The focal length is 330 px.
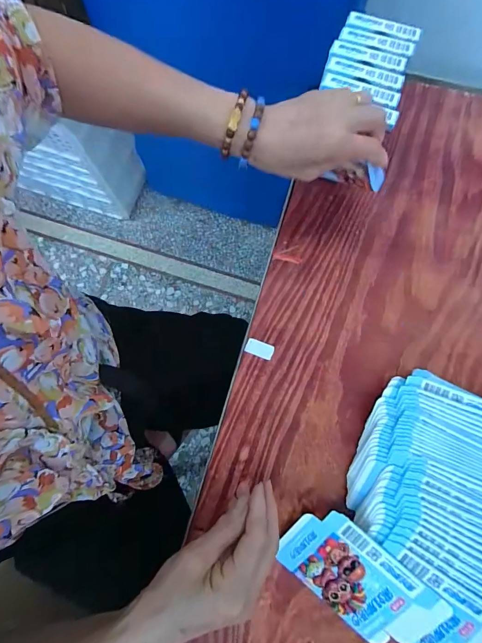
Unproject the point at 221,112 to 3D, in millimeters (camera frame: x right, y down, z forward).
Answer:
(-17, -189, 297)

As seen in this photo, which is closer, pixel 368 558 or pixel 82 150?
pixel 368 558

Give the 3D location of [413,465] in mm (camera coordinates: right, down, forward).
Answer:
(165, 137, 317)

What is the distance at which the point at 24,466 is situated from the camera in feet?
0.88

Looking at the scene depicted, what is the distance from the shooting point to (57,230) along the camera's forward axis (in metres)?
1.12

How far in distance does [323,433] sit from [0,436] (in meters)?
0.30

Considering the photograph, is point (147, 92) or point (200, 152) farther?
point (200, 152)

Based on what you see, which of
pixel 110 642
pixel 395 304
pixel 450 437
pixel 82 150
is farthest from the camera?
pixel 82 150

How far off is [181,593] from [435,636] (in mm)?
252

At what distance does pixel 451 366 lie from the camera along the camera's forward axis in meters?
0.38

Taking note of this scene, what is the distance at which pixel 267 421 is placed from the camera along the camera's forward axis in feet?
1.20

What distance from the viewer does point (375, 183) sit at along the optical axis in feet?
1.25

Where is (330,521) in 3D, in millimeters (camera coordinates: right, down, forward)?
(85, 191, 316)

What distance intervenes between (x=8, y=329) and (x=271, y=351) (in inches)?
10.04

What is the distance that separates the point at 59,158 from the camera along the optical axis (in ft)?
2.85

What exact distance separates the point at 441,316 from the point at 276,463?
0.26 meters

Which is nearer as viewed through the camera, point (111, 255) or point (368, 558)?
point (368, 558)

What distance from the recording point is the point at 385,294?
400 millimetres

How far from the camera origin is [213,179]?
1.10m

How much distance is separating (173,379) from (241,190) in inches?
32.87

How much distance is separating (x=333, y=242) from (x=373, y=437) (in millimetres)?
232

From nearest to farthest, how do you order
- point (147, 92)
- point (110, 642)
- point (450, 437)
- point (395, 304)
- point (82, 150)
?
point (110, 642) → point (147, 92) → point (450, 437) → point (395, 304) → point (82, 150)

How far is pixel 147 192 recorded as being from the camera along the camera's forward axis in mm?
1158
